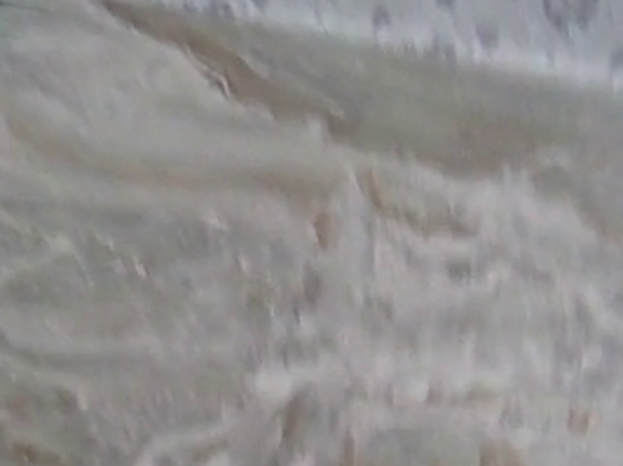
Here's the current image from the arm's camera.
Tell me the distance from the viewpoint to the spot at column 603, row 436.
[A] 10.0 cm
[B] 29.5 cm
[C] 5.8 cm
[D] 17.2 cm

B

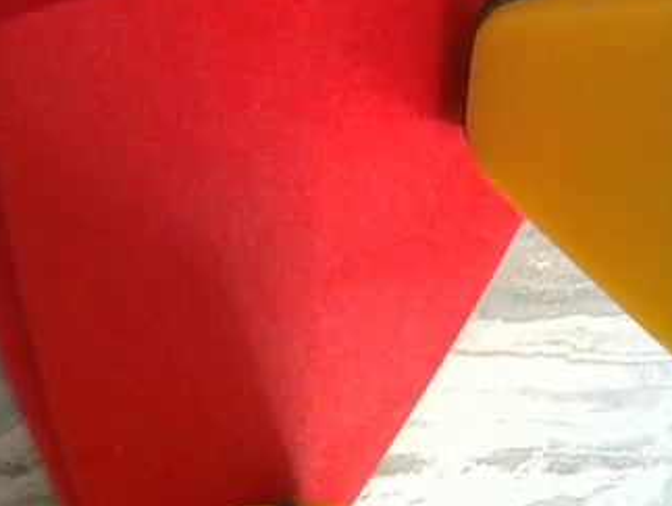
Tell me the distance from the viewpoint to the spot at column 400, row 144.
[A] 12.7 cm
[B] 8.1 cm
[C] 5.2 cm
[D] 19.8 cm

B

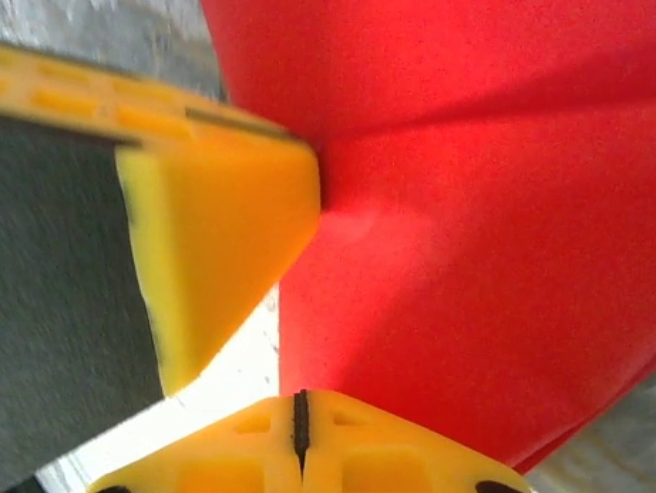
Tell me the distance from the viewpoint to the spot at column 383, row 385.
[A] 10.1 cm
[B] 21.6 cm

A

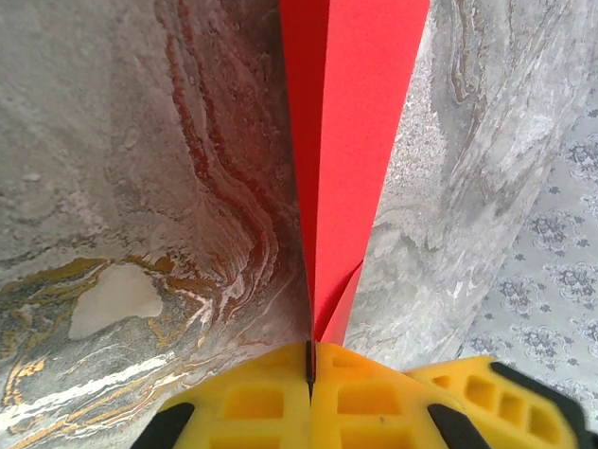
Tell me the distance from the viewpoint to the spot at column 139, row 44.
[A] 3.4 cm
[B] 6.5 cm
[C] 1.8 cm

B

